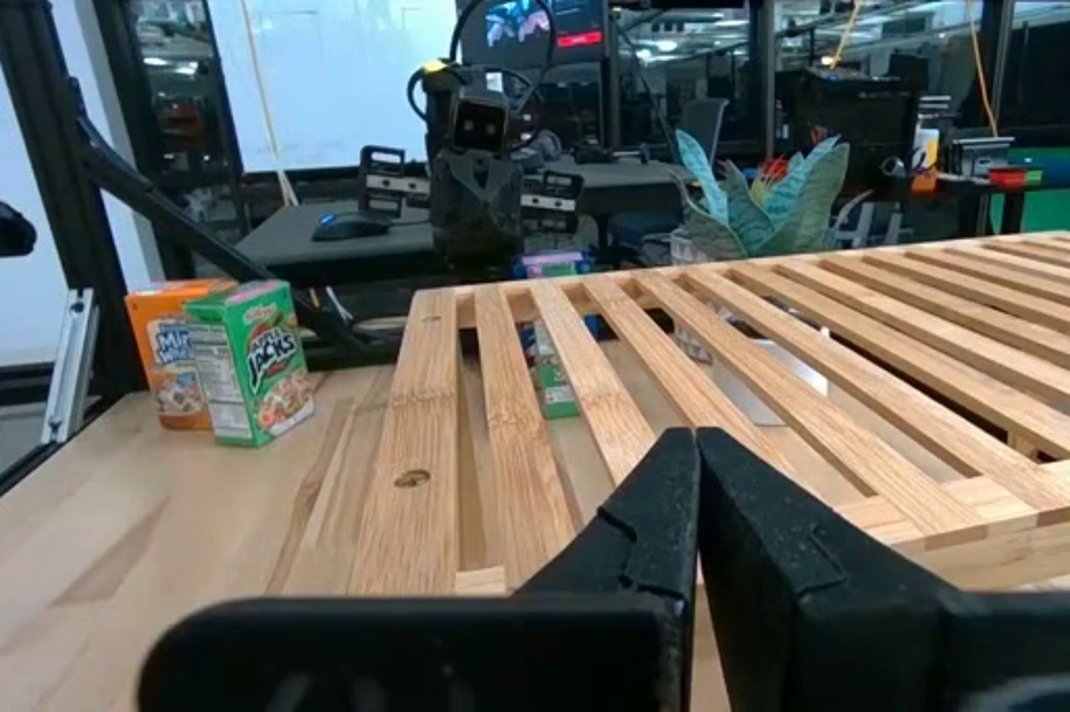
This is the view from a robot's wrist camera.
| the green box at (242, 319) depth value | 534 millimeters |
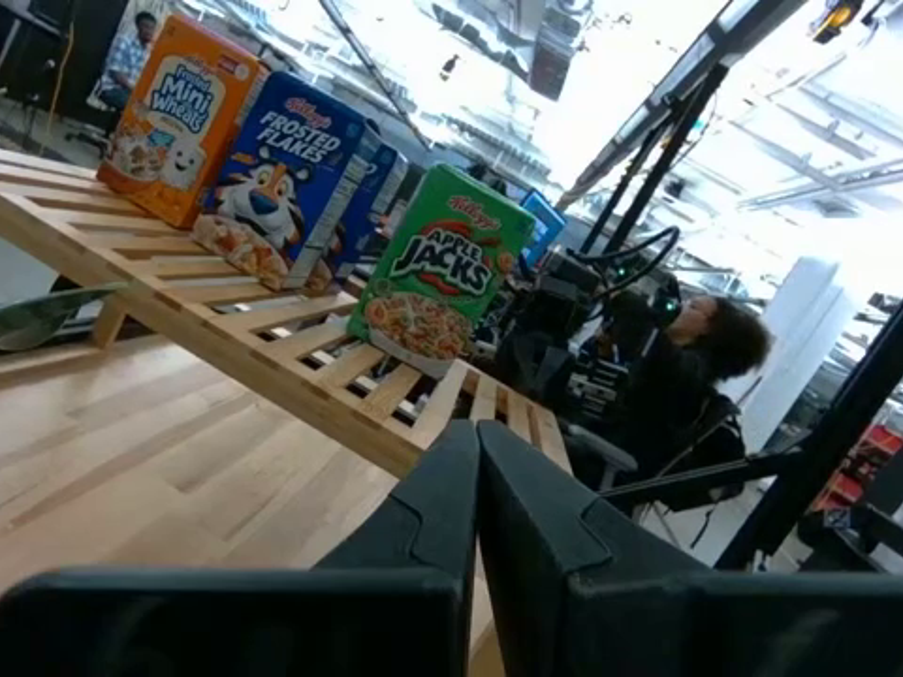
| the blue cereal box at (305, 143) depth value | 393 millimeters |
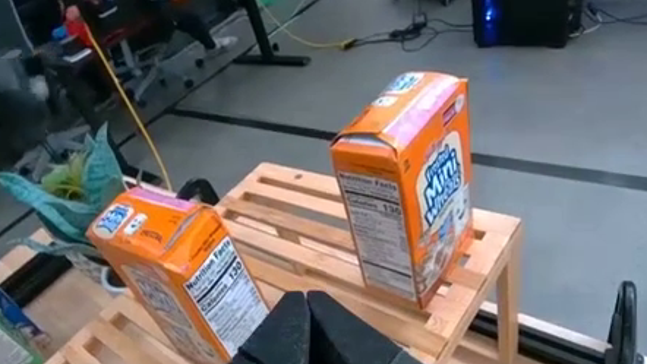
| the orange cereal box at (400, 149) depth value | 225 millimeters |
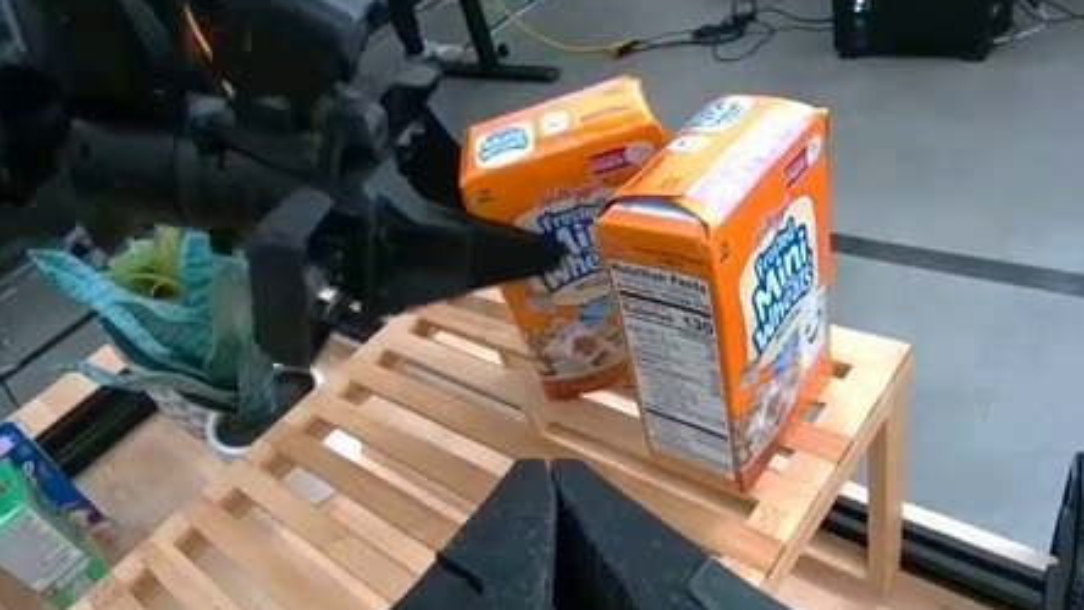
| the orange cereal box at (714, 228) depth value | 223 millimeters |
